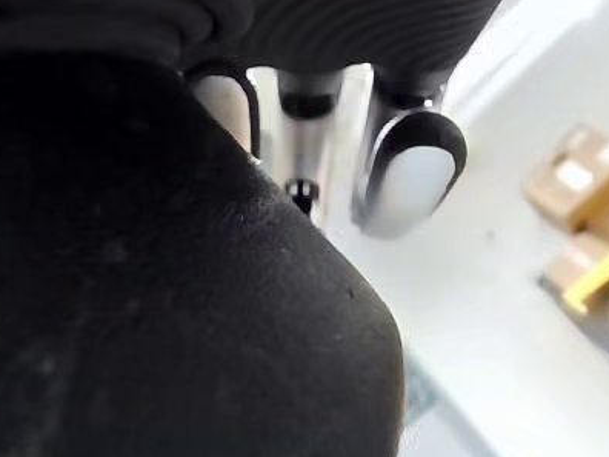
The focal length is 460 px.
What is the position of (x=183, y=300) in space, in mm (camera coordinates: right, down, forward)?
(-14, 9, 54)

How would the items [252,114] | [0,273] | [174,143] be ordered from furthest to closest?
[252,114]
[174,143]
[0,273]

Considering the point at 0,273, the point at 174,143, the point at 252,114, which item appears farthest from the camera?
the point at 252,114

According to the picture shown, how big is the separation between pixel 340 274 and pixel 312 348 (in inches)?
0.57

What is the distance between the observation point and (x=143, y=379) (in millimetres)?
48

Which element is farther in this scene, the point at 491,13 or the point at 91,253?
the point at 491,13

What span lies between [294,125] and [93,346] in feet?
0.293

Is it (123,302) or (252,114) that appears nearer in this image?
(123,302)

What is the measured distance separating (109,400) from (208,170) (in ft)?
0.109

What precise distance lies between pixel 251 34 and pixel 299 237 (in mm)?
41

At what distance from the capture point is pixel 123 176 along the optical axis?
0.186 ft

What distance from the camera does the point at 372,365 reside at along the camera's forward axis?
0.068 meters

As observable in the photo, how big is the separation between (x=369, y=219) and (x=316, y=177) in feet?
0.067

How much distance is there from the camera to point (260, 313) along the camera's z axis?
61 mm

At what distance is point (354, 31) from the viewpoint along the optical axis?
0.085 m

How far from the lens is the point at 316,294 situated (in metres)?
0.068

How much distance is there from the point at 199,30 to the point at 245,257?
3.6cm

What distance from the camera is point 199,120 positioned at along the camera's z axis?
6.9 cm

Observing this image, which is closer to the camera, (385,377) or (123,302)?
(123,302)

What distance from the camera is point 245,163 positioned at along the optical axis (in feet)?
0.230

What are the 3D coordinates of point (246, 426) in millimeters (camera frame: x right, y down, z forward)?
(-6, 23, 53)

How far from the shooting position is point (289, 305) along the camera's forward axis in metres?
0.064

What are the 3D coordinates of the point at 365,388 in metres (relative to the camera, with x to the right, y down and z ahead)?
(0.008, 0.022, 0.065)
